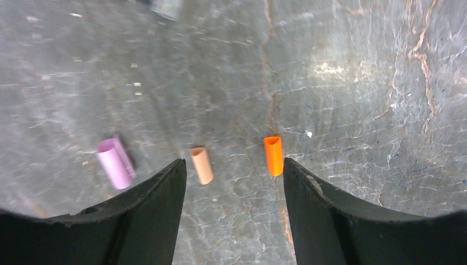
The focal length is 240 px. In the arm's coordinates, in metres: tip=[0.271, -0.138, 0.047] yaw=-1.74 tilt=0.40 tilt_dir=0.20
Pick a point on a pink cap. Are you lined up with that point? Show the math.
Pink cap: at (114, 163)
Going straight down, the gripper lands at: (242, 132)
Gap right in the picture ≈ -0.098 m
Gap up in the picture ≈ -0.024 m
Picture right, in the arm's axes = (cos(yaw), sin(yaw)) = (cos(-1.74), sin(-1.74)) = (-0.168, -0.986)
Picture up, in the arm's axes = (-sin(yaw), cos(yaw)) = (0.986, -0.168)
Move = gap right × picture right + gap up × picture up = -0.098 × (-0.168, -0.986) + (-0.024) × (0.986, -0.168) = (-0.007, 0.101) m
New position = tip + move = (0.271, -0.138) + (-0.007, 0.101) = (0.264, -0.037) m
Distance to move = √((-0.007)² + 0.101²) = 0.101 m
Lined up (within 0.02 m)? 0.101 ≥ 0.02, so no
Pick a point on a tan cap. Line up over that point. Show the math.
Tan cap: at (201, 165)
Going straight down, the gripper lands at: (242, 132)
Gap right in the picture ≈ -0.031 m
Gap up in the picture ≈ -0.028 m
Picture right, in the arm's axes = (cos(yaw), sin(yaw)) = (cos(-1.74), sin(-1.74)) = (-0.168, -0.986)
Picture up, in the arm's axes = (-sin(yaw), cos(yaw)) = (0.986, -0.168)
Move = gap right × picture right + gap up × picture up = -0.031 × (-0.168, -0.986) + (-0.028) × (0.986, -0.168) = (-0.022, 0.035) m
New position = tip + move = (0.271, -0.138) + (-0.022, 0.035) = (0.249, -0.103) m
Distance to move = √((-0.022)² + 0.035²) = 0.041 m
Lined up before the move (within 0.02 m)? 0.041 ≥ 0.02, so no
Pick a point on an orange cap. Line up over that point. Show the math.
Orange cap: at (273, 155)
Going straight down, the gripper lands at: (242, 132)
Gap right in the picture ≈ 0.025 m
Gap up in the picture ≈ -0.014 m
Picture right, in the arm's axes = (cos(yaw), sin(yaw)) = (cos(-1.74), sin(-1.74)) = (-0.168, -0.986)
Picture up, in the arm's axes = (-sin(yaw), cos(yaw)) = (0.986, -0.168)
Move = gap right × picture right + gap up × picture up = 0.025 × (-0.168, -0.986) + (-0.014) × (0.986, -0.168) = (-0.018, -0.022) m
New position = tip + move = (0.271, -0.138) + (-0.018, -0.022) = (0.253, -0.160) m
Distance to move = √((-0.018)² + (-0.022)²) = 0.028 m
Lined up before the move (within 0.02 m)? 0.028 ≥ 0.02, so no
